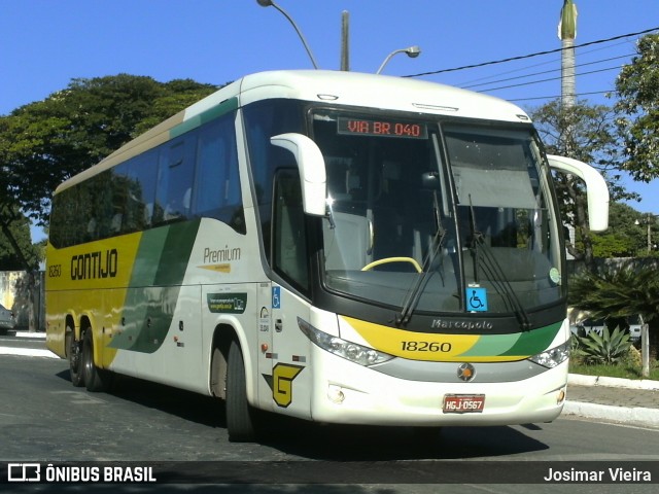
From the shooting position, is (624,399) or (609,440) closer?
(609,440)

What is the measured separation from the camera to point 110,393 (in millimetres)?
14320

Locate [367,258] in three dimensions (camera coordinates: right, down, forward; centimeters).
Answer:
(31, 10, 768)

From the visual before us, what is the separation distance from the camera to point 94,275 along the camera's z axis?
14.2m

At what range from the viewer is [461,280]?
775 centimetres

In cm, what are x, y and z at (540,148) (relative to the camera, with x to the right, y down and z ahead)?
(198, -92, 867)

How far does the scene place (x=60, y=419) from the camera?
1072 centimetres

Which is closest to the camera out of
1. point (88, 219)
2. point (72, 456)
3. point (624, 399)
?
point (72, 456)

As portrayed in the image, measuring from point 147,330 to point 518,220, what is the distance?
546 cm

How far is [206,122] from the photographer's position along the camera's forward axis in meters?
10.2

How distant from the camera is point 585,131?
996 inches

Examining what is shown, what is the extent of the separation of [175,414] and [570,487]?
5893 mm

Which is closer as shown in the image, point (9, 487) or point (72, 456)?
point (9, 487)

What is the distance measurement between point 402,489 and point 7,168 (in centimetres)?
3230

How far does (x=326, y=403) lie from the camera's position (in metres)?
7.44

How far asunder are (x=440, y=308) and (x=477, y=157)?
4.91 ft

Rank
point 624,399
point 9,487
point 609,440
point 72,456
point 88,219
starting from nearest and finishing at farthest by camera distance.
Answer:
point 9,487 < point 72,456 < point 609,440 < point 624,399 < point 88,219

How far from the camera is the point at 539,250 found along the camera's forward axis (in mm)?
8273

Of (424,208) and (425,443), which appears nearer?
(424,208)

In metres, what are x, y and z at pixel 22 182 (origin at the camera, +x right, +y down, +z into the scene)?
(-12.15, -2.54, 36.47)

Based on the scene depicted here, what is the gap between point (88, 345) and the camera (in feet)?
48.0

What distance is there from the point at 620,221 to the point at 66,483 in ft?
202

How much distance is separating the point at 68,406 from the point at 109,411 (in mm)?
702
